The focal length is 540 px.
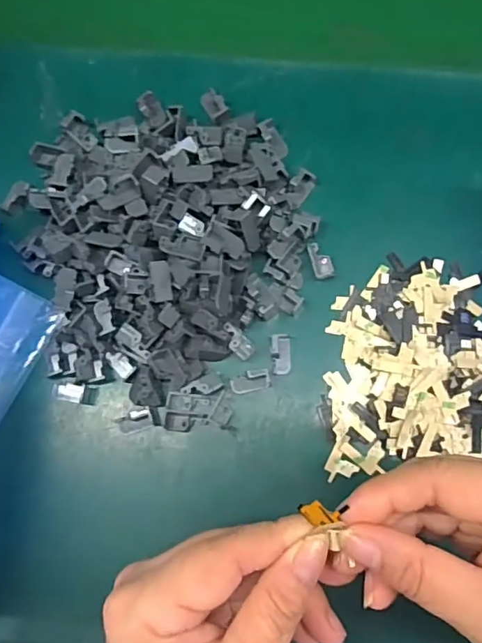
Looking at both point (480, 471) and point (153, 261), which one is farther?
point (153, 261)

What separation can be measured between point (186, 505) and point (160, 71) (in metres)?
0.26

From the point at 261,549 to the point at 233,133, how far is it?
22.9cm

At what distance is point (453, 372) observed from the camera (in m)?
0.28

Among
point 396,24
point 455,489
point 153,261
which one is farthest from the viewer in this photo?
point 396,24

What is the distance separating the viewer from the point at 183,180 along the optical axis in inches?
11.64

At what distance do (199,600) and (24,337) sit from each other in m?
0.20

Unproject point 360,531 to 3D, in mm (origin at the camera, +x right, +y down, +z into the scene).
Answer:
(42, 73, 182)

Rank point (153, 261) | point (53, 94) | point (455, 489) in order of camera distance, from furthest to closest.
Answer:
point (53, 94)
point (153, 261)
point (455, 489)

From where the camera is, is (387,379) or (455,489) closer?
(455,489)

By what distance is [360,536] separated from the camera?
0.590ft

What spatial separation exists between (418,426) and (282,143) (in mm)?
178

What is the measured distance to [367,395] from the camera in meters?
0.28

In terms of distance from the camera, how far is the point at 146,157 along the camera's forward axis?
0.30 meters

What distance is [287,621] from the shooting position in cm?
17.5

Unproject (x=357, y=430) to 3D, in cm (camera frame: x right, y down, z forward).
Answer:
(6.2, 5.8, 28.1)

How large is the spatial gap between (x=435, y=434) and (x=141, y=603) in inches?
6.82

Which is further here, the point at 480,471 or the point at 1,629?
the point at 1,629

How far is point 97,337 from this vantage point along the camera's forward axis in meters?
0.30

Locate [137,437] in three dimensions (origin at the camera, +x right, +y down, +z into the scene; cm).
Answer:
(-5.6, 6.4, 29.7)

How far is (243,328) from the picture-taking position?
0.968 ft

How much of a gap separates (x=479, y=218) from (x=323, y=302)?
0.10 metres

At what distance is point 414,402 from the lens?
0.28 m
